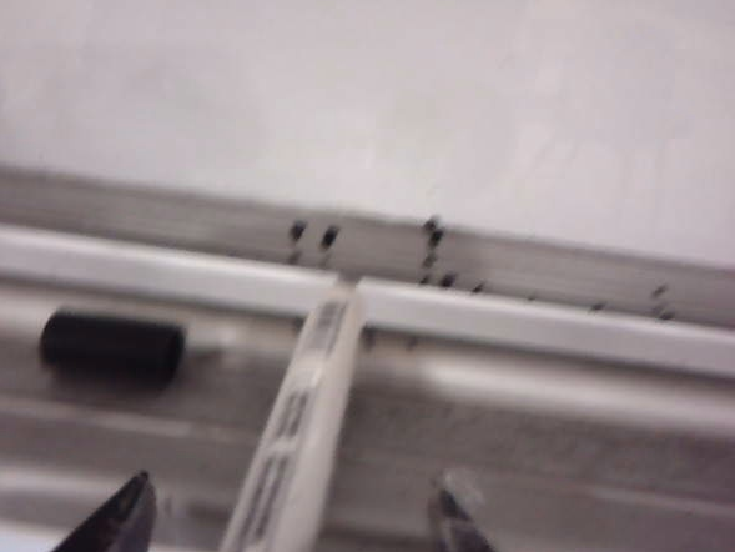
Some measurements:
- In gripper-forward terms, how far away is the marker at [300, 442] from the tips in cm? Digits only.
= 1.2
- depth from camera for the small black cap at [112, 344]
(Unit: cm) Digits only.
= 14.4
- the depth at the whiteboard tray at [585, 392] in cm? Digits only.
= 15.7
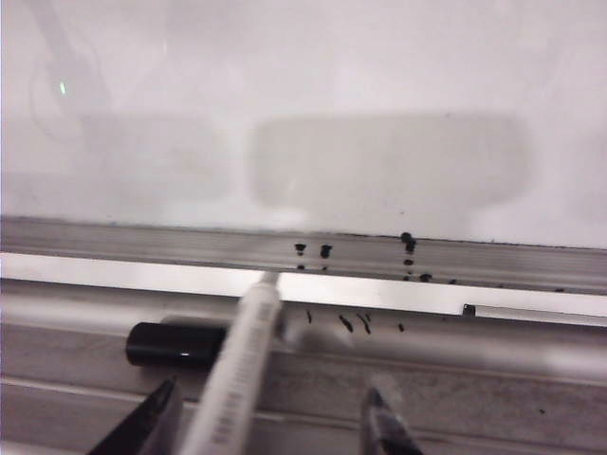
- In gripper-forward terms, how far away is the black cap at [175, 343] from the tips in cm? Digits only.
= 4.4
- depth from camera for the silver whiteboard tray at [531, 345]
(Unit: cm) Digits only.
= 14.5
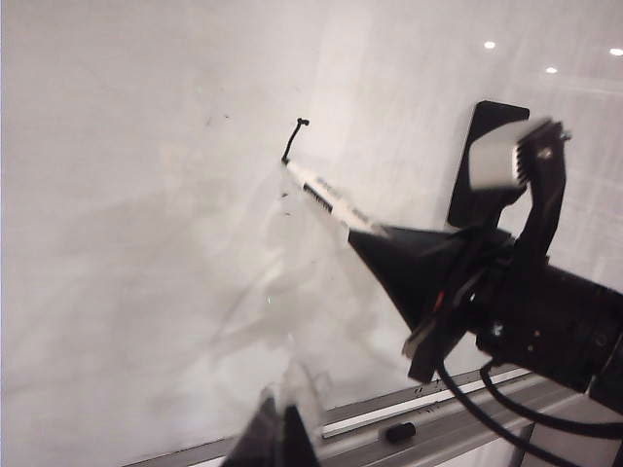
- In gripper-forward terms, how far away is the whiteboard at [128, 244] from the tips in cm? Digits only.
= 18.1
